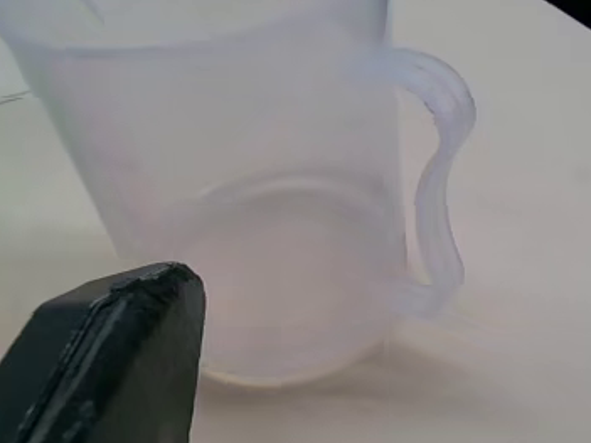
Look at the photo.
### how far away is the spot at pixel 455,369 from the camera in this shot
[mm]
183 mm.

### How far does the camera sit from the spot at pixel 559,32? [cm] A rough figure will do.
36 cm.

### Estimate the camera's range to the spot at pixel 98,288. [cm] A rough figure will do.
8 cm.

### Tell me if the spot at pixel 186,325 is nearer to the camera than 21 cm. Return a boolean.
True

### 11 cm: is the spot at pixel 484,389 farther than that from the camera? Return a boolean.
True

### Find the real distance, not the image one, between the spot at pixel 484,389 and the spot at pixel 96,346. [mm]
134 mm.

